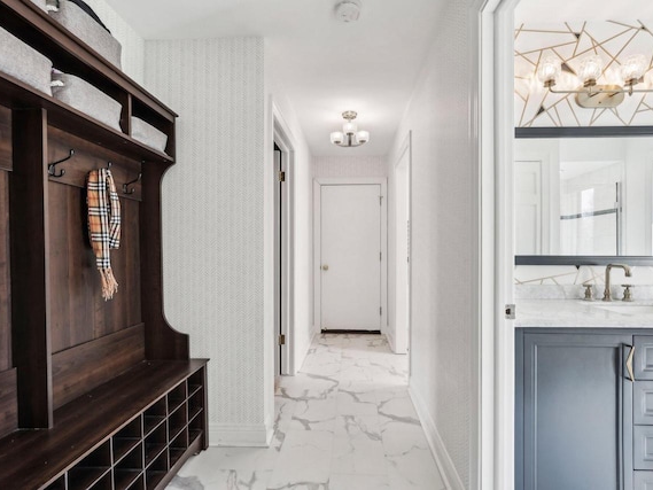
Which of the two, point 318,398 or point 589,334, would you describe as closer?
point 589,334

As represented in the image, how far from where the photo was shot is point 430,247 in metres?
2.41

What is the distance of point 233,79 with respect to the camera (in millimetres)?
2254

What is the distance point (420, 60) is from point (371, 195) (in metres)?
2.67

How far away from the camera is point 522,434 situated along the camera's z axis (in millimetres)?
1549

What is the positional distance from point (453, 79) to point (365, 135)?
1676 millimetres

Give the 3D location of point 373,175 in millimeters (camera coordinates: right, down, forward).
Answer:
(609, -902, 5012)

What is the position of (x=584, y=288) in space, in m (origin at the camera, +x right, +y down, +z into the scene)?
(1.42, 0.24, 2.11)

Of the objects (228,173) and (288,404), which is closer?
(228,173)

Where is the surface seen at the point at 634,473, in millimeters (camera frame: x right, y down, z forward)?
(1226, 910, 1521)

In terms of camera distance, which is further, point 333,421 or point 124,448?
point 333,421

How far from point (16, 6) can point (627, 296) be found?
111 inches

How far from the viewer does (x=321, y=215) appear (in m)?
5.10

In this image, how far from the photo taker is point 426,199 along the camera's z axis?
2.56m

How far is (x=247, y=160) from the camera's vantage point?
7.39 ft

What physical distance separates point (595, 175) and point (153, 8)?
252 cm

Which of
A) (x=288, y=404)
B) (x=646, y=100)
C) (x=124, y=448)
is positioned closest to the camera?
(x=124, y=448)

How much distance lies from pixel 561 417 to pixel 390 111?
2.62m

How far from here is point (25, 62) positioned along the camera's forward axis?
46.9 inches

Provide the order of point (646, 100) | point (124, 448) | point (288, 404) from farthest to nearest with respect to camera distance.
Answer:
point (288, 404)
point (646, 100)
point (124, 448)

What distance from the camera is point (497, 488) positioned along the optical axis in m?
1.48

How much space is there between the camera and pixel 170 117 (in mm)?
2180

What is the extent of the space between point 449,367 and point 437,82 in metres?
1.53
